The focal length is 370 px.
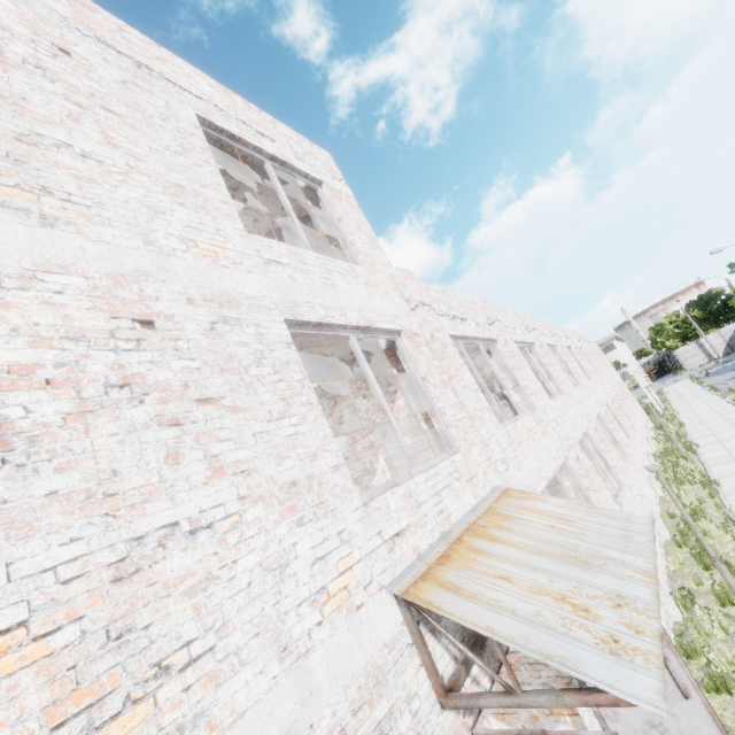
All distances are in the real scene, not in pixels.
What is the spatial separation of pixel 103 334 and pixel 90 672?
6.60 ft

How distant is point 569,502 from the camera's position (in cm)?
509

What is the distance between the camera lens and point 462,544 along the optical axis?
3969 millimetres

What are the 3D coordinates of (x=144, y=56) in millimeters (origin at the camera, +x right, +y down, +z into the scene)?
(-3034, -4220, 4992)

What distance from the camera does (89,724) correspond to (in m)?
1.69

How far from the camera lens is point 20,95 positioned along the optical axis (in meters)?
3.23

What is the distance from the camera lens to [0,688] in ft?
5.17

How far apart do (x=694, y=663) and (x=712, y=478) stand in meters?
10.5

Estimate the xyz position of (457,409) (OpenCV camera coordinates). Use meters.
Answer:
(1.52, 0.70, 6.18)

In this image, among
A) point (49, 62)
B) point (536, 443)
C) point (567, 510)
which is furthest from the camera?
point (536, 443)

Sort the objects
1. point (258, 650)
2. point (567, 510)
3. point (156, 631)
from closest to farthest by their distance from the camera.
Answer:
point (156, 631)
point (258, 650)
point (567, 510)

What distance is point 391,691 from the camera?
279 centimetres

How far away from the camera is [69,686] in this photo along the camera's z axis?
171 centimetres

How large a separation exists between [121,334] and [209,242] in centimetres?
165

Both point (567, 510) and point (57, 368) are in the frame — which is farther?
point (567, 510)

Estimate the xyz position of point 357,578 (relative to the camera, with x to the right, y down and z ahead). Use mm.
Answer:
(-83, 1782, 3107)

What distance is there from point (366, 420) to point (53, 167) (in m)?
5.67

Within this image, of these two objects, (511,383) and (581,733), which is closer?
(581,733)

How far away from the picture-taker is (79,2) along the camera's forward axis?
459 cm

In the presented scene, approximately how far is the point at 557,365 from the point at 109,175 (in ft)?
46.0

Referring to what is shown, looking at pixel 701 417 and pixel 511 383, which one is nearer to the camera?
pixel 511 383

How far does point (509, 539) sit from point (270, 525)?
2.74 m

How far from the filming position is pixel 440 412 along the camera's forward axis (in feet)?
19.4
